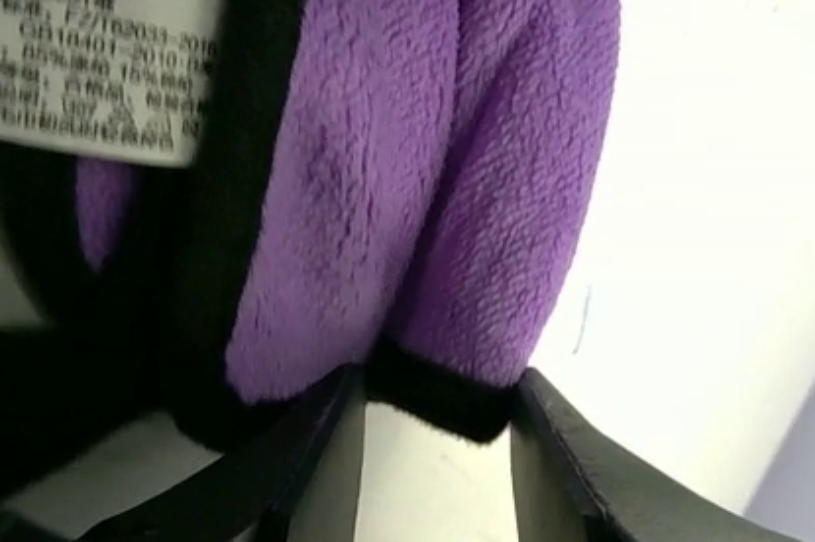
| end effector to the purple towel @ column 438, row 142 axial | 2 cm |
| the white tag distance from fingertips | 9 cm |
